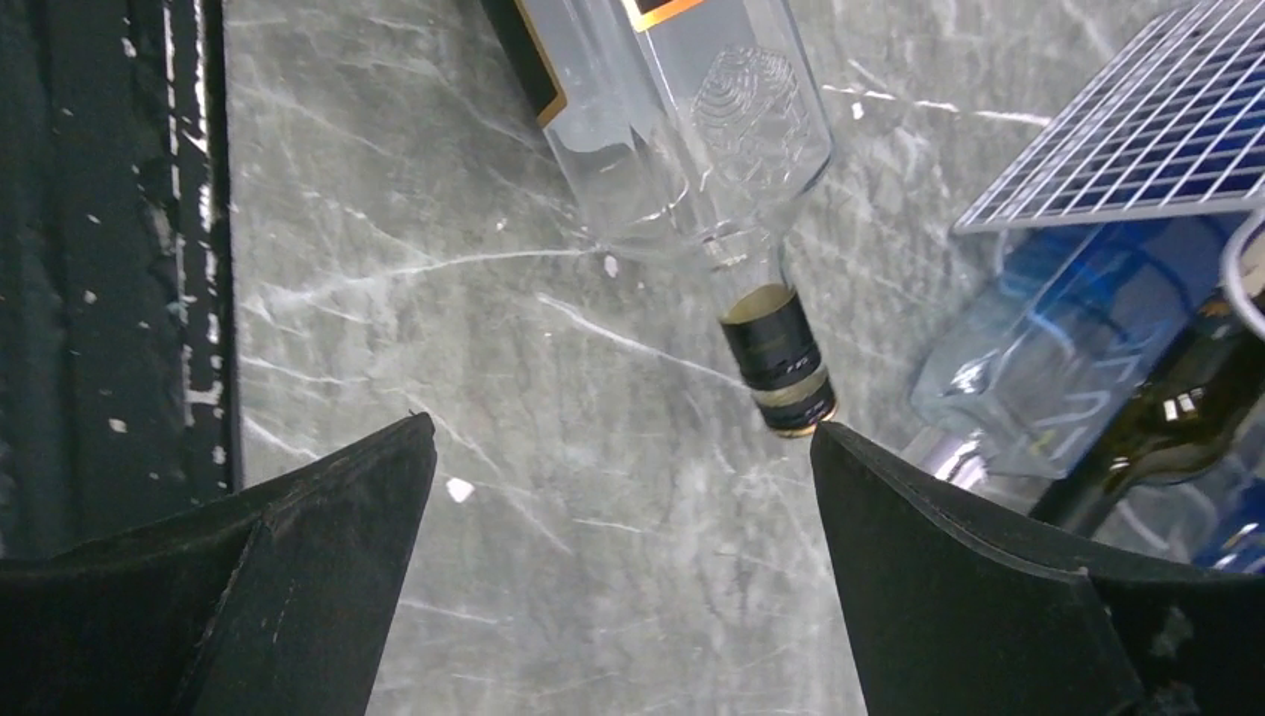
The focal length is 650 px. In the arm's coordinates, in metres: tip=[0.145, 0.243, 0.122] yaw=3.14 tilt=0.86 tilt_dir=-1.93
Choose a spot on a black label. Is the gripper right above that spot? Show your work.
Black label: at (770, 342)
Spot straight below the gripper: (522, 379)
Error right in the picture: about 0.068 m
Error up in the picture: about 0.017 m
Picture right, in the arm's axes = (cos(yaw), sin(yaw)) = (cos(3.14), sin(3.14)) = (-1.000, 0.002)
Picture up, in the arm's axes = (-sin(yaw), cos(yaw)) = (-0.002, -1.000)
Move = error right * picture right + error up * picture up = 0.068 * (-1.000, 0.002) + 0.017 * (-0.002, -1.000) = (-0.068, -0.017) m
Target = tip + move = (0.145, 0.243) + (-0.068, -0.017) = (0.077, 0.226) m
Length of the move = sqrt((-0.068)^2 + (-0.017)^2) = 0.070 m
Lined up (within 0.02 m)? 0.070 >= 0.02, so no
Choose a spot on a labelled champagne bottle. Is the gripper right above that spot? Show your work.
Labelled champagne bottle: at (1170, 433)
Spot straight below the gripper: (522, 379)
Error right in the picture: about 0.305 m
Error up in the picture: about -0.035 m
Picture right, in the arm's axes = (cos(yaw), sin(yaw)) = (cos(3.14), sin(3.14)) = (-1.000, 0.002)
Picture up, in the arm's axes = (-sin(yaw), cos(yaw)) = (-0.002, -1.000)
Move = error right * picture right + error up * picture up = 0.305 * (-1.000, 0.002) + (-0.035) * (-0.002, -1.000) = (-0.305, 0.036) m
Target = tip + move = (0.145, 0.243) + (-0.305, 0.036) = (-0.160, 0.279) m
Length of the move = sqrt((-0.305)^2 + 0.036^2) = 0.307 m
Lined up (within 0.02 m)? 0.307 >= 0.02, so no
